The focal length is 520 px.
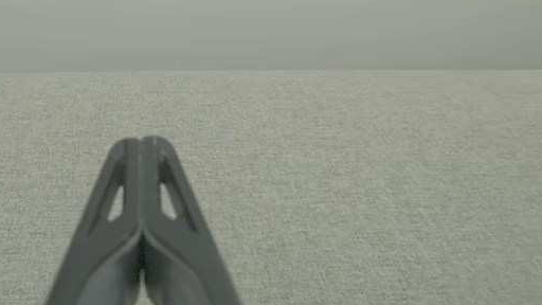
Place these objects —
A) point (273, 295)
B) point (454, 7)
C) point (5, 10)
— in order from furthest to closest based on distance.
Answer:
point (454, 7) → point (5, 10) → point (273, 295)

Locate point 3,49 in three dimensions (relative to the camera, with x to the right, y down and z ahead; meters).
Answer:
(-0.363, -0.143, 0.647)

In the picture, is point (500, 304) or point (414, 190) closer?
point (500, 304)

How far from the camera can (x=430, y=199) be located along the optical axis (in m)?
0.354

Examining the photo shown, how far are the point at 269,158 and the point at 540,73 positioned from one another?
1.075ft

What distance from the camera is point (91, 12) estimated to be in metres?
0.638

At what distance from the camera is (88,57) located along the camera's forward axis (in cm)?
67.9

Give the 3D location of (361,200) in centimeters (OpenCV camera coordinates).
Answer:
(5.2, 2.8, 34.3)

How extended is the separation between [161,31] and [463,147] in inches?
16.15

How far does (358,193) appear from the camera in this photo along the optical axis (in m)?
0.349

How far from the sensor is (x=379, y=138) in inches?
15.93

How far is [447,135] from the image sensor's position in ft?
1.382

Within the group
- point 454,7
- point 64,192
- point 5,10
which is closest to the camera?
point 64,192

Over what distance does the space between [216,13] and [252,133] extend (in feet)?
1.104

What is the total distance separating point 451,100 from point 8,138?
13.97 inches

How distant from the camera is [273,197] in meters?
0.331

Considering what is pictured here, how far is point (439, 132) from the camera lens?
42.2 centimetres

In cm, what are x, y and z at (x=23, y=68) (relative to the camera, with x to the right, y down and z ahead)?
(-34.2, -11.9, 67.0)

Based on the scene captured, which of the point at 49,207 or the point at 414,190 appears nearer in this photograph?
the point at 49,207

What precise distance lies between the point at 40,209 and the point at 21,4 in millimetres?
437

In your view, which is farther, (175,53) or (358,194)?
(175,53)

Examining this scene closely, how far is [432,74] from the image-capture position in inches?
20.81

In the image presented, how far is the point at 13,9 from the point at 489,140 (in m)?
0.548
